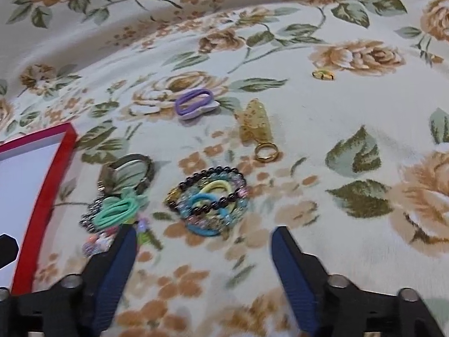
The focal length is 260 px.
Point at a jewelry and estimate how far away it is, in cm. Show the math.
Location: (202, 105)
Opposite edges: (175, 111), (213, 95)
Span in the image = √((213 - 175)² + (111 - 95)²) = 41 px
Physical span ≈ 4.9 cm
Depth = focal length · physical span / span in the image = 260 · 4.9 / 41 = 31.1 cm
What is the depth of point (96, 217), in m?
0.231
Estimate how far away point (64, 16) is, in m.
0.485
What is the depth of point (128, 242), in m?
0.103
